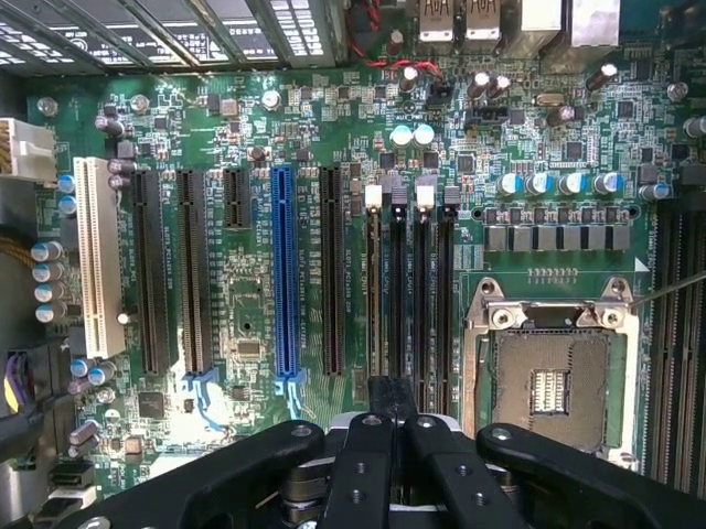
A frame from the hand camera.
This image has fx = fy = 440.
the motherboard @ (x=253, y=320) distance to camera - 8 inches
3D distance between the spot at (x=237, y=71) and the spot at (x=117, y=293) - 4 inches
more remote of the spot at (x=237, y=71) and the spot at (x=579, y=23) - The spot at (x=237, y=71)
